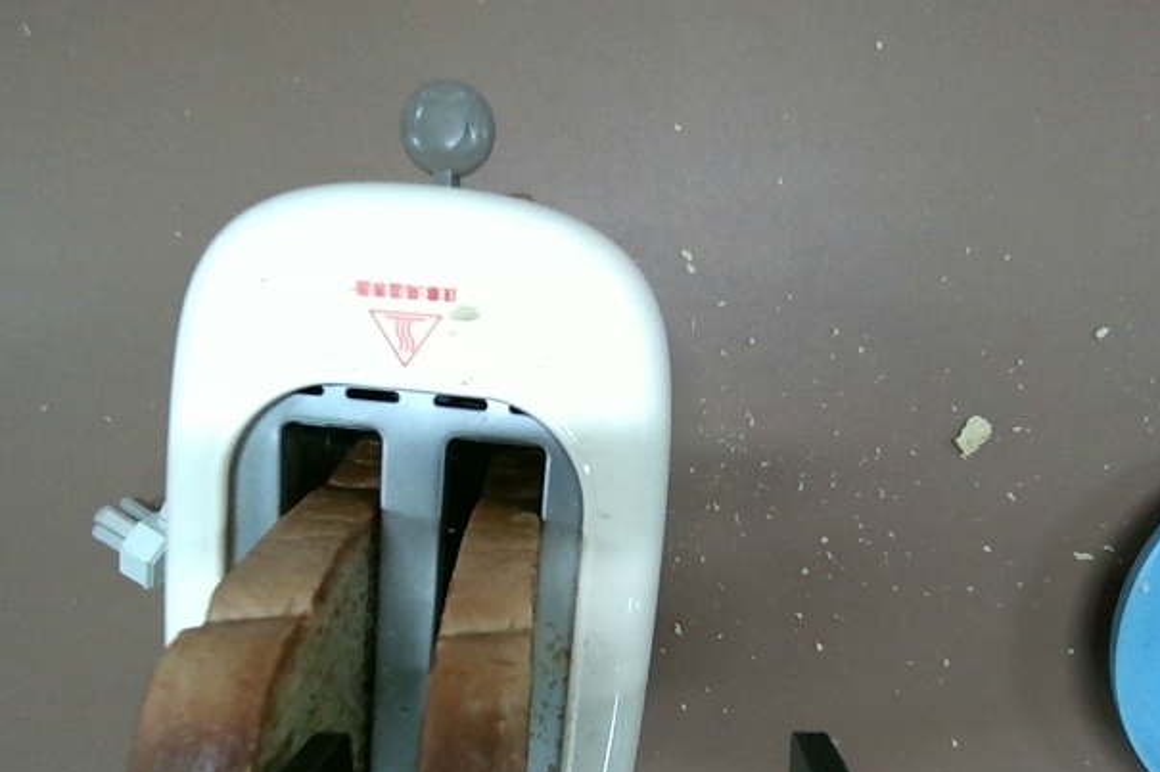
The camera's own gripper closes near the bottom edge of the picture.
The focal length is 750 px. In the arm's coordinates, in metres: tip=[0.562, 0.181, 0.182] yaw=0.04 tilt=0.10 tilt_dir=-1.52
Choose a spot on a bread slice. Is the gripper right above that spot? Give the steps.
Bread slice: at (255, 675)
Spot straight below the gripper: (580, 686)
Offset right in the picture ~ -0.055 m
Offset up in the picture ~ 0.031 m
Picture right, in the arm's axes = (cos(yaw), sin(yaw)) = (cos(0.04), sin(0.04)) = (0.999, 0.040)
Picture up, in the arm's axes = (-sin(yaw), cos(yaw)) = (-0.040, 0.999)
Move = offset right * picture right + offset up * picture up = -0.055 * (0.999, 0.040) + 0.031 * (-0.040, 0.999) = (-0.056, 0.029) m
Target = tip + move = (0.562, 0.181) + (-0.056, 0.029) = (0.506, 0.210) m
Distance to move = sqrt((-0.056)**2 + 0.029**2) = 0.063 m
Lined up (within 0.02 m)? 0.063 >= 0.02, so no
